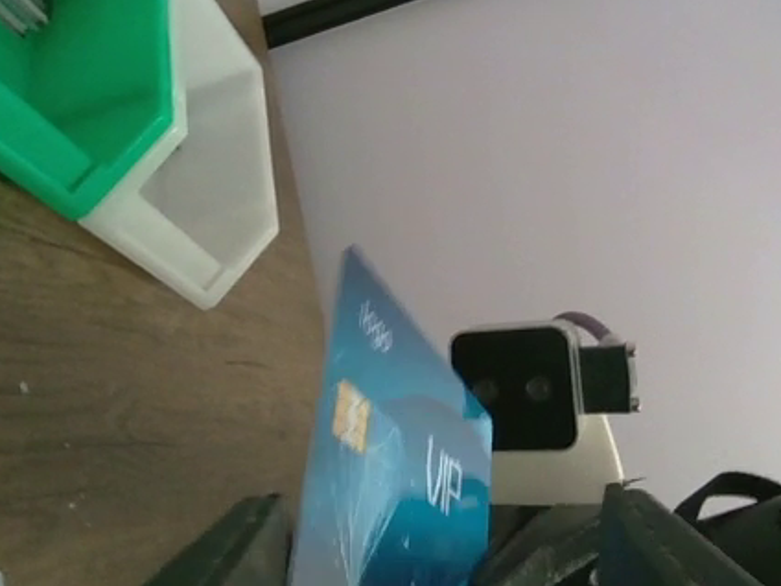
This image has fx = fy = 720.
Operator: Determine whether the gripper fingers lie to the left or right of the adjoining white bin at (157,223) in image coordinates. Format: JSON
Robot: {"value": "right"}
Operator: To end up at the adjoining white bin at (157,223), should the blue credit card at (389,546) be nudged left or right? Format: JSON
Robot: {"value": "left"}
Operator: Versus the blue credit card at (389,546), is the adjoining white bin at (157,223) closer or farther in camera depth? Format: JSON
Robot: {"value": "farther"}
